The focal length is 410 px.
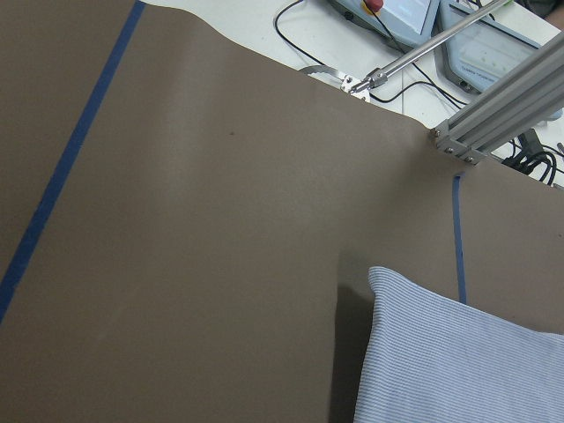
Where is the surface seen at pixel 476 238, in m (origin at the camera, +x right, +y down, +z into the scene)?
(0.225, 0.028, 0.475)

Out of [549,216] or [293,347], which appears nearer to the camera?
[293,347]

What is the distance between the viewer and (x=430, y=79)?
0.742m

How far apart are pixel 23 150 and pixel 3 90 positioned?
0.055 meters

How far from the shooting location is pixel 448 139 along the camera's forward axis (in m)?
0.488

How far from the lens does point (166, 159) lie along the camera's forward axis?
0.353 meters

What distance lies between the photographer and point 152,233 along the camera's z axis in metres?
0.323

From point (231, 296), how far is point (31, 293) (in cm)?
13.9

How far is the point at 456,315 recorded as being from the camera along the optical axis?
0.398m

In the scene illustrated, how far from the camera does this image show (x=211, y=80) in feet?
1.336

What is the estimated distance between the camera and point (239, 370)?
30.9 cm

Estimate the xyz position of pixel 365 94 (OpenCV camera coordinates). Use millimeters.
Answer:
(125, -180, 621)

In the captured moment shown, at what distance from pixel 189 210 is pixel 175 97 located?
4.51 inches

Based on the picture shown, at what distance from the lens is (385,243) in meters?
0.417

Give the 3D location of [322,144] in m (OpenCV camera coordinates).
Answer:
(0.042, -0.073, 0.435)

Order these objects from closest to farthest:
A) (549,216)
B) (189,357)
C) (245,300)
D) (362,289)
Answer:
1. (189,357)
2. (245,300)
3. (362,289)
4. (549,216)

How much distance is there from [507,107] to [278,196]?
0.267 m

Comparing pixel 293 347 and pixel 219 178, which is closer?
pixel 293 347

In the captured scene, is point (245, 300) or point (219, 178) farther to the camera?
point (219, 178)

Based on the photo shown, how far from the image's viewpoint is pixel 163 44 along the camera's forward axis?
0.400m

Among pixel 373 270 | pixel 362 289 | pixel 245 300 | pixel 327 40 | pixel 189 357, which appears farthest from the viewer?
pixel 327 40

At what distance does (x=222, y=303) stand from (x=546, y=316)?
0.387 meters

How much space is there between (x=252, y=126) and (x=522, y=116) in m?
0.290
